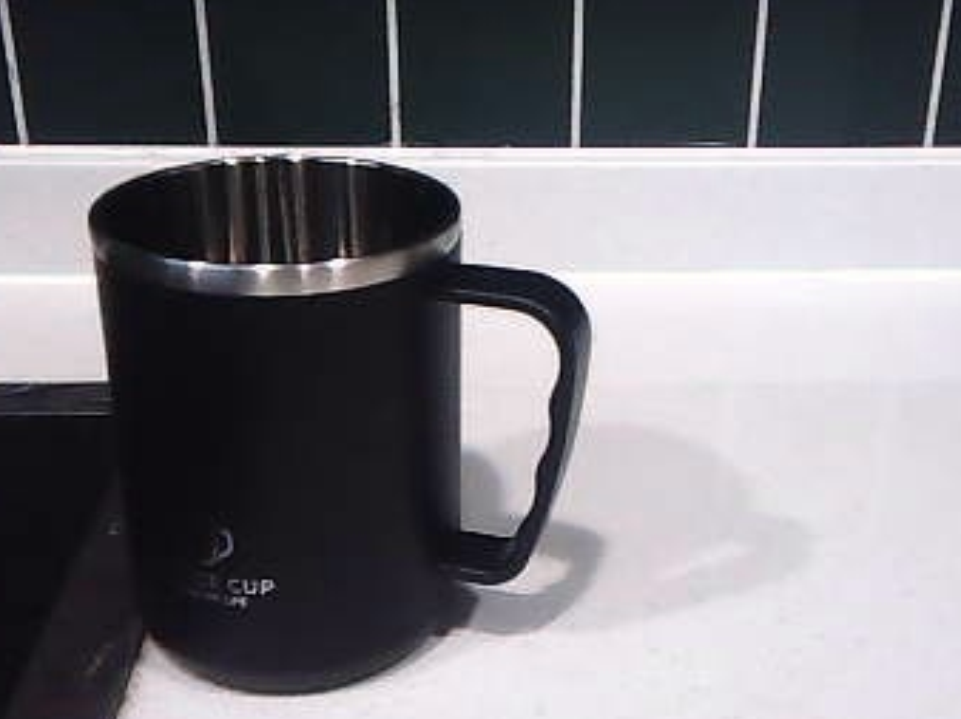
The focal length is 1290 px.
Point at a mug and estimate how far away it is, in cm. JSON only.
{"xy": [282, 294], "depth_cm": 26.4}
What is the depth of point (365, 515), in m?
0.298
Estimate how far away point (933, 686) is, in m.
0.317
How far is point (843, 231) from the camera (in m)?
0.567
